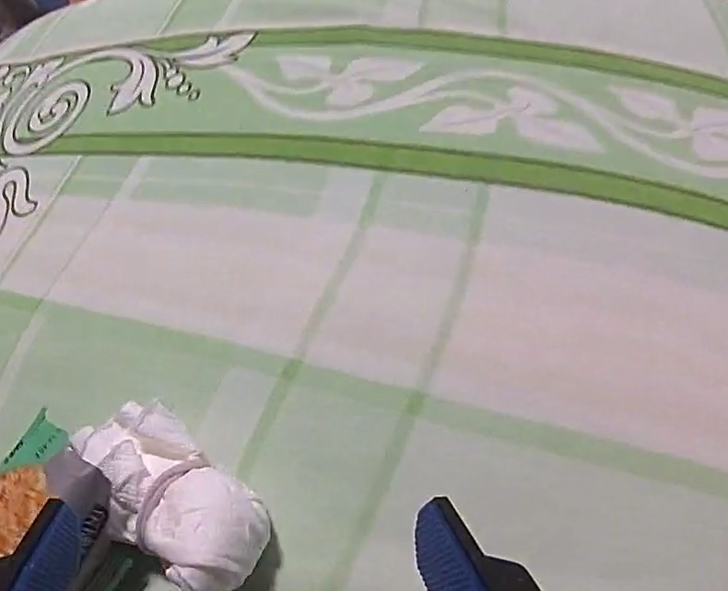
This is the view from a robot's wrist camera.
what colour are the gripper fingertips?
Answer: Blue and black
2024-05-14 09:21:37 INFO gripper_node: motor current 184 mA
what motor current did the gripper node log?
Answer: It logged a motor current of 184 mA.
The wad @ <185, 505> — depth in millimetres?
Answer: 143 mm
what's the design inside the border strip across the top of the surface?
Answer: It has a pale winding vine with leaves, with an outlined scroll at the left end.
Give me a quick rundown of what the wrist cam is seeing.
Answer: The camera looks down at a patterned cloth-like surface in pale green and white, with the two gripper fingers at the bottom edge. A white bundle tied with a band sits at the lower left, next to a partly visible packet. The rest of the surface is mostly clear.
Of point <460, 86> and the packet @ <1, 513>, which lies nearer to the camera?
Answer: The packet @ <1, 513>
